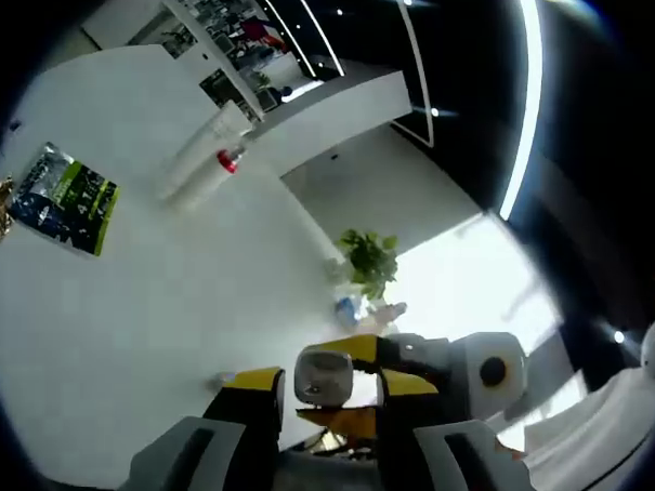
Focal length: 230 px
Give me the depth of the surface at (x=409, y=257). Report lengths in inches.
I'd estimate 98.2in.
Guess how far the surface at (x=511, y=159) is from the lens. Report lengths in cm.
I'd say 174.4cm.
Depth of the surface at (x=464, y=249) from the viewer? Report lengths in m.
It's roughly 2.300m from the lens.
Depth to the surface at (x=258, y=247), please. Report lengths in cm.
It's 55.9cm away.
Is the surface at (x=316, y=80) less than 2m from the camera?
no
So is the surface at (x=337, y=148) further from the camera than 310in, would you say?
no
